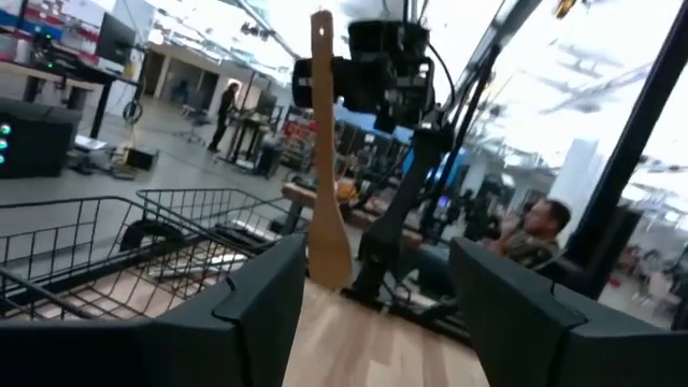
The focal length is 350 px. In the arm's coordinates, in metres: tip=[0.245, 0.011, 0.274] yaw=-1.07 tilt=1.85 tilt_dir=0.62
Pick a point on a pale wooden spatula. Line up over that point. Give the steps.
Pale wooden spatula: pixel (326, 194)
Going straight down, the gripper lands: below the picture
Error right in the picture: about -0.035 m
Error up in the picture: about 0.278 m
Picture right, in the arm's axes = (cos(yaw), sin(yaw)) = (cos(-1.07), sin(-1.07)) = (0.480, -0.877)
Picture up, in the arm's axes = (-sin(yaw), cos(yaw)) = (0.877, 0.480)
Move = error right * picture right + error up * picture up = -0.035 * (0.480, -0.877) + 0.278 * (0.877, 0.480) = (0.227, 0.164) m
Goal = tip + move = (0.245, 0.011) + (0.227, 0.164) = (0.472, 0.175) m
Distance to move = sqrt(0.227^2 + 0.164^2) = 0.280 m
Lined up before moving (within 0.02 m)? 0.280 >= 0.02, so no
